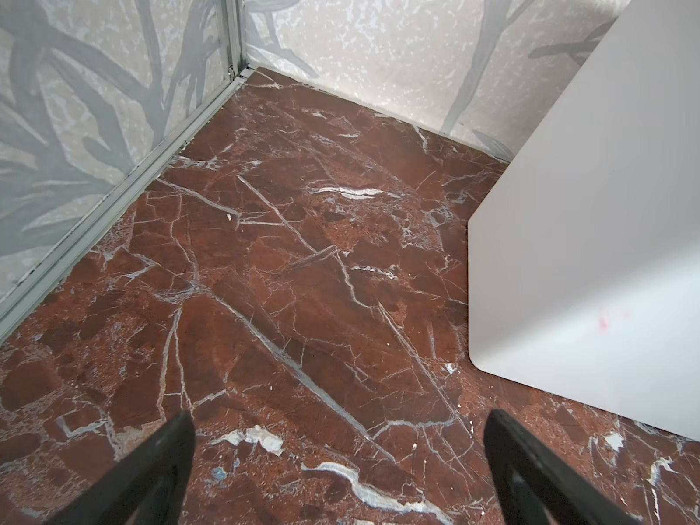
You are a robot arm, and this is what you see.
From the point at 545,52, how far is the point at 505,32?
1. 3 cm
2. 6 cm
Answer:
2
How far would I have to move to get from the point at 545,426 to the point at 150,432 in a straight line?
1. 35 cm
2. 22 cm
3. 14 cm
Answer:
1
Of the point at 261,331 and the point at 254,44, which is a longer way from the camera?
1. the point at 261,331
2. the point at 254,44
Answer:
2
